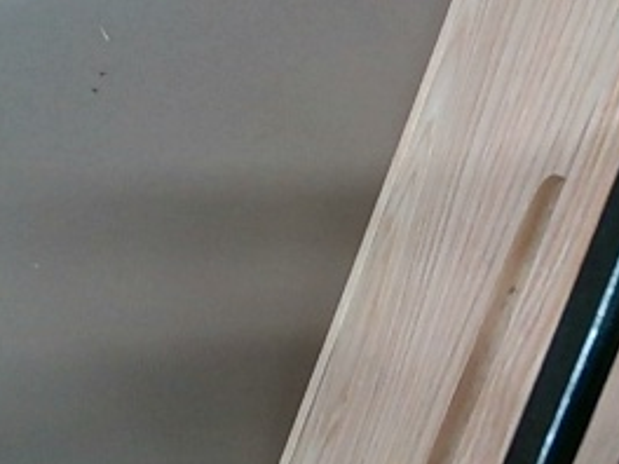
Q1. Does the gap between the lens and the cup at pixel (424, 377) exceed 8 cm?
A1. No cup visible

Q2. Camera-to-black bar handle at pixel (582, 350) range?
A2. 16.0 cm

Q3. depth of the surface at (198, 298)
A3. 41.7 cm

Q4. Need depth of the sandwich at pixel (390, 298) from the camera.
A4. Not in frame

